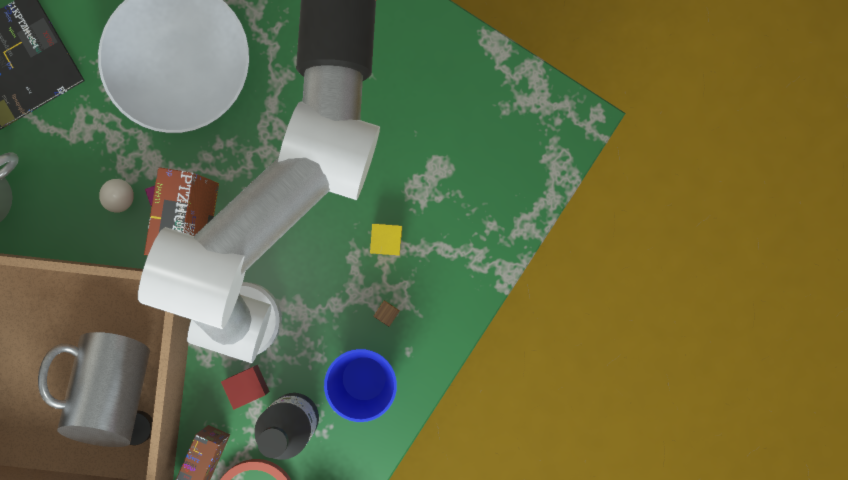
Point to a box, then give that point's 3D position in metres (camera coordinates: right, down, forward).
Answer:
[181,203], at (-0.257, -0.039, 1.423)

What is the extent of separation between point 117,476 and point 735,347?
1089 mm

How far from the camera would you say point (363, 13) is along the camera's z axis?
1182 millimetres

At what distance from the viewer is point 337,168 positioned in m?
1.154

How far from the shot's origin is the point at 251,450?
160.0 centimetres

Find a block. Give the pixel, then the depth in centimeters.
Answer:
[245, 387], 155.5 centimeters

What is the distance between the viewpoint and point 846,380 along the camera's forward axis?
87.62 inches

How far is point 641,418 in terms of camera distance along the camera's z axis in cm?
222.4

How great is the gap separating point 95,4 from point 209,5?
14.4 centimetres

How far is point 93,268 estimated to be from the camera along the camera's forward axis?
1.484 m

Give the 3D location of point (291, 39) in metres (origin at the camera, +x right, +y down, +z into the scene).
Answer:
(-0.159, -0.241, 1.609)

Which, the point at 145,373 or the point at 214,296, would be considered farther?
the point at 145,373

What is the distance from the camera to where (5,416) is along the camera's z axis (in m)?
1.597

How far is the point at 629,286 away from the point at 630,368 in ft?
0.446

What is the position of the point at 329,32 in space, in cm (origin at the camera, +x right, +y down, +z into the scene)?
(-8.2, -18.1, 116.8)

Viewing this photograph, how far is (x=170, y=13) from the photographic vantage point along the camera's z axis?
5.242ft

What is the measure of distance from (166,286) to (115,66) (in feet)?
1.803

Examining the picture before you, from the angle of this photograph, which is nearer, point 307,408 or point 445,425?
point 307,408

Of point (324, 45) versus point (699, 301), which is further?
point (699, 301)
